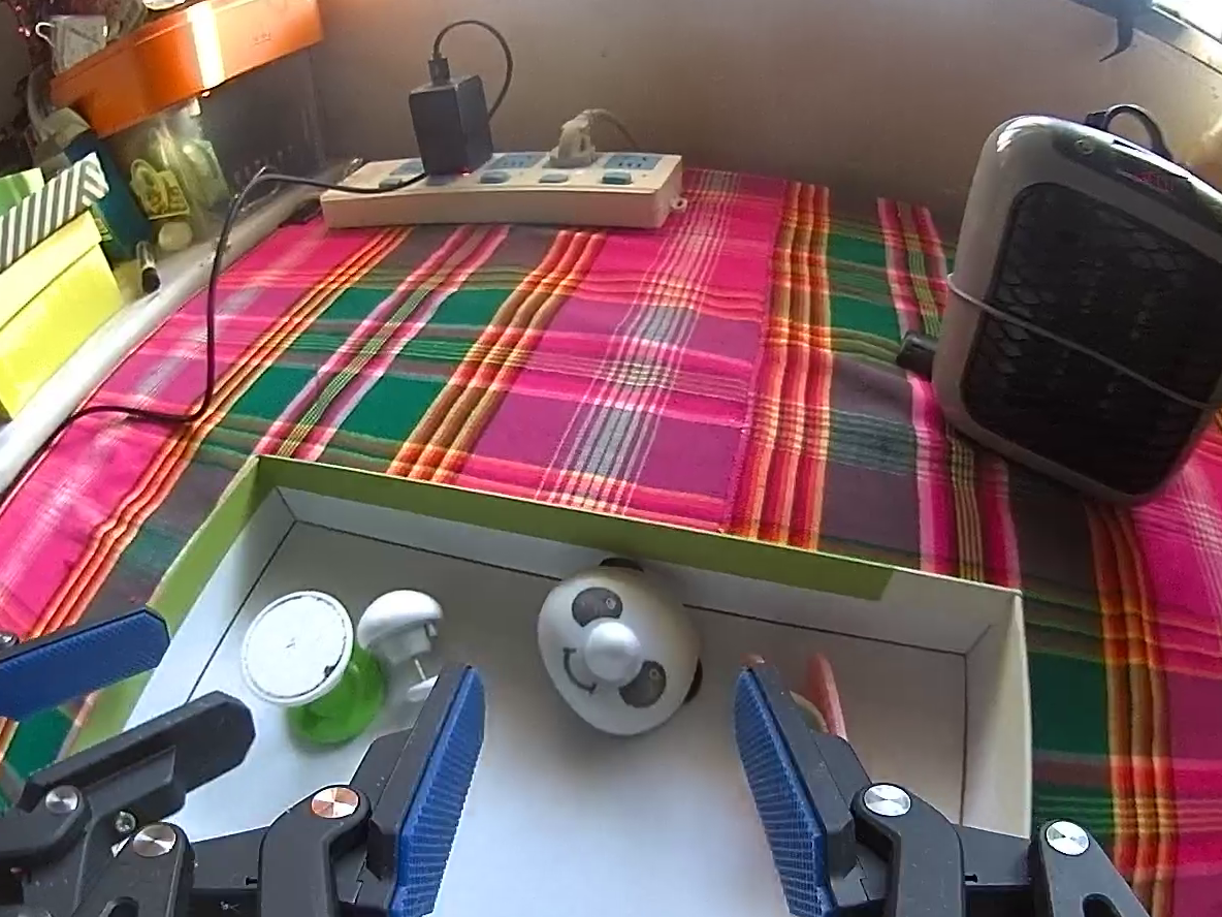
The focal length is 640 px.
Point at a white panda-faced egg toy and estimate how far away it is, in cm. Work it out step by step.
Position in the image: (616, 639)
Endpoints: (582, 572), (658, 724)
Span in pixels = sqrt((658 - 582)^2 + (724 - 572)^2) = 170 px
Actual span: about 4.5 cm
Depth = focal length * actual span / span in pixels = 640 * 4.5 / 170 = 16.9 cm
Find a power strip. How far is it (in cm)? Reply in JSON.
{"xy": [513, 187], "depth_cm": 35.5}
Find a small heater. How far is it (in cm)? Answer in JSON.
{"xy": [1103, 285], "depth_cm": 14.7}
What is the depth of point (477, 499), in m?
0.177
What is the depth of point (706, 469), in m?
0.224
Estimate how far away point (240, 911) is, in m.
0.061
